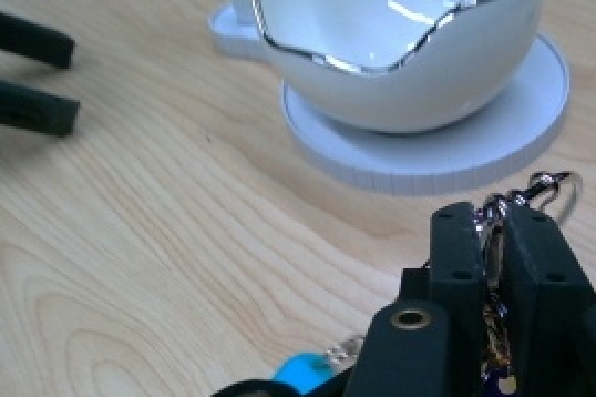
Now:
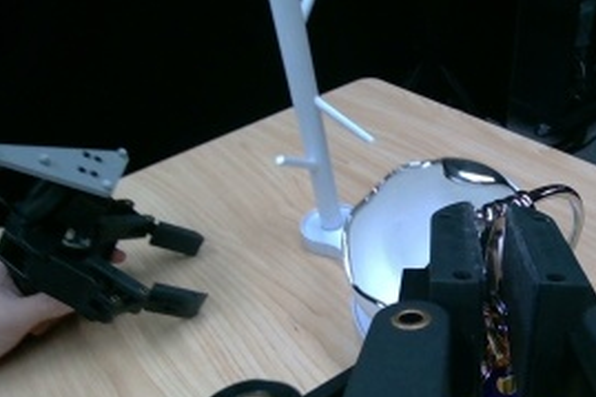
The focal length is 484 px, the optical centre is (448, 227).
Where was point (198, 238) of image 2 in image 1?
[65, 41]
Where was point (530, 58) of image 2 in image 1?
out of view
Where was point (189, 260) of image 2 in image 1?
[60, 74]
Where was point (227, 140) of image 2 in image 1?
out of view
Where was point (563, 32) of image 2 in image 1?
out of view
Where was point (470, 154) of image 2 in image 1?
out of view
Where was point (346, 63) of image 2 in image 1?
out of view
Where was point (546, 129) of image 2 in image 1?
out of view
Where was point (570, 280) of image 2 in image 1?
on the gripper
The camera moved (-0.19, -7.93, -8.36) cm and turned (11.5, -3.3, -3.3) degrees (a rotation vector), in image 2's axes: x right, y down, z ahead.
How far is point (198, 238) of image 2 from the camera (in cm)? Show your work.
In image 1: (65, 41)
Lens distortion: small
With the camera's turn undone = (65, 41) rotated by (-11.5, 3.3, 3.3) degrees = (135, 132)
Shift in y = 132 − 238 = -106 px
Pixels from centre = 132 − 227 = -95 px
Depth = (focal length × move down − pixels from centre × move ahead) ÷ shift = (484 × (-7.93) − (-95) × (-8.36)) ÷ (-106) = (-3838.12 − 794.2) ÷ (-106) = -4632.32 ÷ (-106) = 43.7 cm
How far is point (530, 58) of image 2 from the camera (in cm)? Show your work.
In image 1: out of view, so can't triangulate
Depth ≈ 161.9 cm
